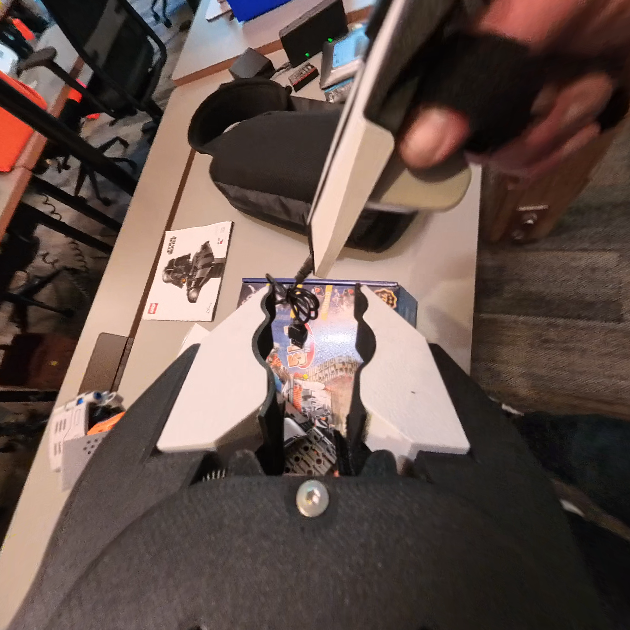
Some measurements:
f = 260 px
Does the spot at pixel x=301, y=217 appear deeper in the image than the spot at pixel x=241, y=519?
Yes.
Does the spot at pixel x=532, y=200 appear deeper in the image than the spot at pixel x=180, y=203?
Yes.
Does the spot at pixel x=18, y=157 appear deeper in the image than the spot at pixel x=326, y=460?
Yes.
